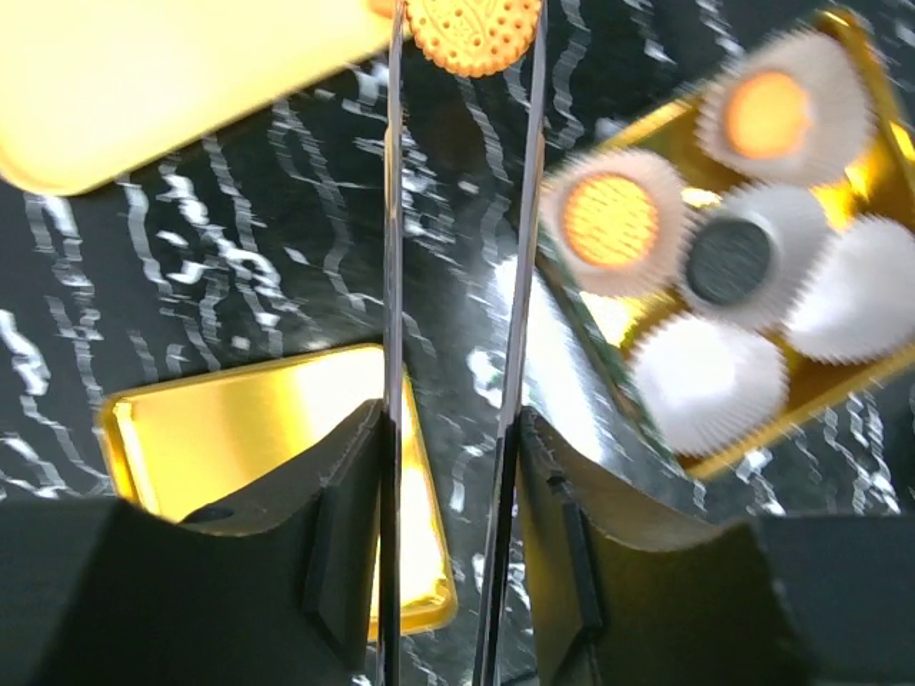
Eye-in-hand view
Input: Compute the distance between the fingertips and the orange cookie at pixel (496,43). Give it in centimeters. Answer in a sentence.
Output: The orange cookie at pixel (496,43) sits 11.5 centimetres from the gripper's fingertips.
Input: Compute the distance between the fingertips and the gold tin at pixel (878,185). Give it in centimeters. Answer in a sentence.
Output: The gold tin at pixel (878,185) sits 27.4 centimetres from the gripper's fingertips.
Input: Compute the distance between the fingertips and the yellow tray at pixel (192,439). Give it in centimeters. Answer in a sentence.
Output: The yellow tray at pixel (192,439) sits 23.6 centimetres from the gripper's fingertips.
